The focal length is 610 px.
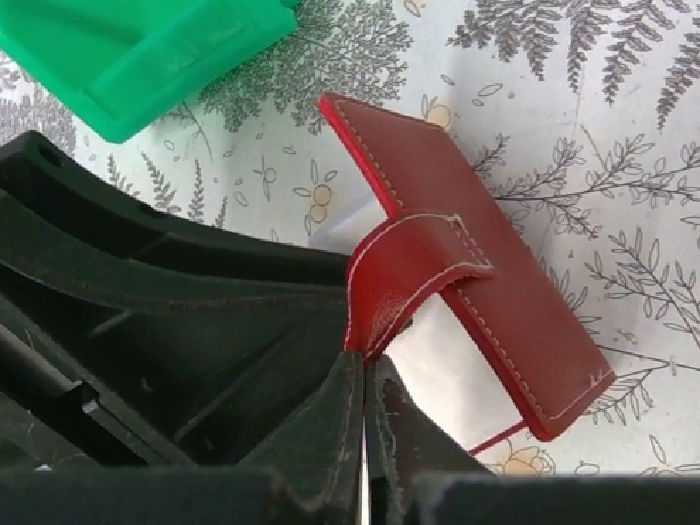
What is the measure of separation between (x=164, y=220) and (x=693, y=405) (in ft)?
0.570

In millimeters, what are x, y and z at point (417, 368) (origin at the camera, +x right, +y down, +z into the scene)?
(27, 42, 239)

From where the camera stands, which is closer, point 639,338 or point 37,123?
point 639,338

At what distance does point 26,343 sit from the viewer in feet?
0.487

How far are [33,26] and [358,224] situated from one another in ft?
0.547

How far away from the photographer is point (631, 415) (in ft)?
0.635

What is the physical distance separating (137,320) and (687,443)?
16.8 cm

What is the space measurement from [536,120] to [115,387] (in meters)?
0.158

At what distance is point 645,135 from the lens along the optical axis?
0.192 m

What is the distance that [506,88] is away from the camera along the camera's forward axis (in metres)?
0.218

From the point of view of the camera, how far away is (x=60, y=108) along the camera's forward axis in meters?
0.379

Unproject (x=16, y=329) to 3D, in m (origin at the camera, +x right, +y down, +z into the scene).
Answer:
(-0.079, 0.016, 0.145)

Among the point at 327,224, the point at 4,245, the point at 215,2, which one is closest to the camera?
the point at 4,245

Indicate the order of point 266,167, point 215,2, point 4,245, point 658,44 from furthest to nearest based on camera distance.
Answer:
point 266,167, point 215,2, point 658,44, point 4,245

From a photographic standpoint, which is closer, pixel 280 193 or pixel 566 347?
pixel 566 347

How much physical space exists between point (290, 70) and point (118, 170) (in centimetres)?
13.0

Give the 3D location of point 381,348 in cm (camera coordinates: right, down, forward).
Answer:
(0.7, 2.0, 13.9)

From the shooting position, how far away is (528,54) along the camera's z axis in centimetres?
21.4

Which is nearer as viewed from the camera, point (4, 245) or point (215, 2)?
point (4, 245)

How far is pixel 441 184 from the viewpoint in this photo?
0.176 meters

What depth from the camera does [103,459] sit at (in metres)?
0.163

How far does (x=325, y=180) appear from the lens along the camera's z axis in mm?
264
